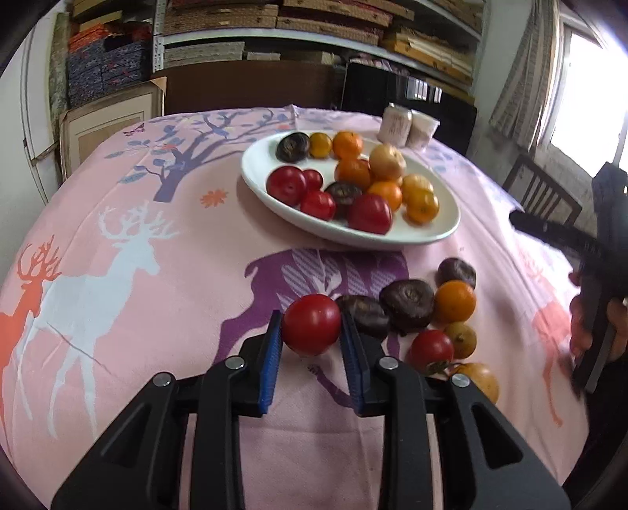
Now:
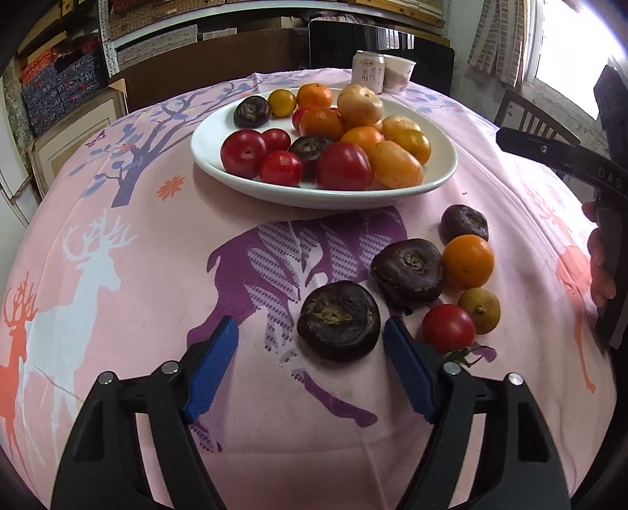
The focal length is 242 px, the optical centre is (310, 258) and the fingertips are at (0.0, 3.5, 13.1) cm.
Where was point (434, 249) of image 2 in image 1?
[429, 289]
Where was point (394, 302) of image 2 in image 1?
[393, 324]
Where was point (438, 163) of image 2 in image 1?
[443, 220]
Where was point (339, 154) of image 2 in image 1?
[370, 203]
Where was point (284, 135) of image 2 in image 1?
[318, 176]
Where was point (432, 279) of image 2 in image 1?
[424, 310]
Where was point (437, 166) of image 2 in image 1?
[441, 223]
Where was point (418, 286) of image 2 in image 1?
[413, 313]
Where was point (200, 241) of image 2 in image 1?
[239, 251]
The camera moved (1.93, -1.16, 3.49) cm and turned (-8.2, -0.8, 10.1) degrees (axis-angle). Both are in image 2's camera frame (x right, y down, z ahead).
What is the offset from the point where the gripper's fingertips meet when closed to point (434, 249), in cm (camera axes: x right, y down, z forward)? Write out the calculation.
Same point in image 1: (429, 289)
Lens distortion: small
Without the rotation = (429, 289) rotated by (8.2, 0.8, -10.1) degrees = (434, 233)
Shift in y = 233 - 249 = -16 px
Pixels from centre = 233 - 258 = -25 px
Depth = (focal length · move down - pixels from centre · move ahead) / shift = (242 · (-1.16) - (-25) · 3.49) / (-16) = (-280.72 - (-87.25)) / (-16) = -193.47 / (-16) = 12.1 cm
Right of the camera ≈ 6.8 cm
Down from the camera ≈ -0.5 cm
From the fingertips = (right, down, depth) - fingertips = (6.8, -0.5, 12.1) - (0.0, 3.5, 13.1) = (6.8, -4.0, -1.0) cm
Between the fingers? no
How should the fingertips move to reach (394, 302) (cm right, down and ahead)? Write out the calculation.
Same point in image 1: (393, 324)
Lens distortion: too large to triangulate
Estimated depth ≈ 13.1 cm
Right of the camera ≈ 4.8 cm
Down from the camera ≈ 2.5 cm
From the fingertips = (right, down, depth) - fingertips = (4.8, 2.5, 13.1) - (0.0, 3.5, 13.1) = (4.8, -1.0, 0.0) cm
Between the fingers? maybe
